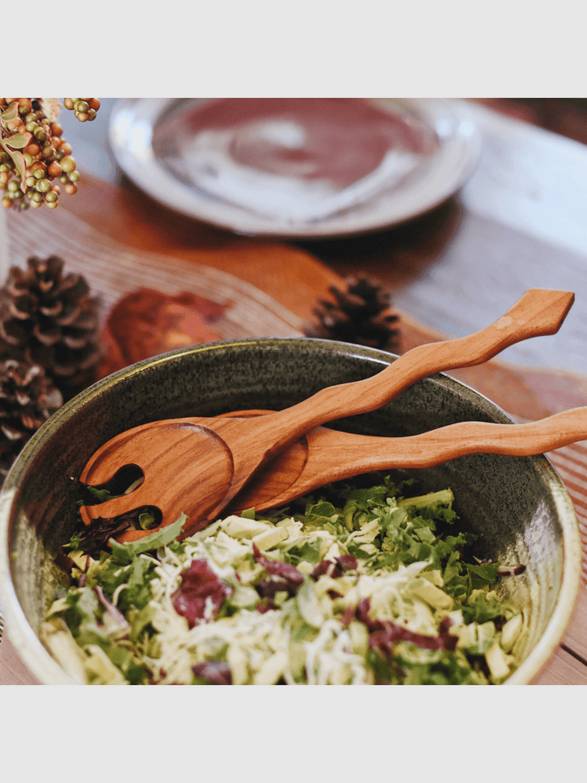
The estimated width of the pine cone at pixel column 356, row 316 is 2.1 inches.
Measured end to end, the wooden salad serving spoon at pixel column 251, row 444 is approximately 10.4 inches.
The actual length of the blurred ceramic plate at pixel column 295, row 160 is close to 11.0 inches.
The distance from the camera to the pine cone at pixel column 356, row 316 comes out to 23.0 inches.
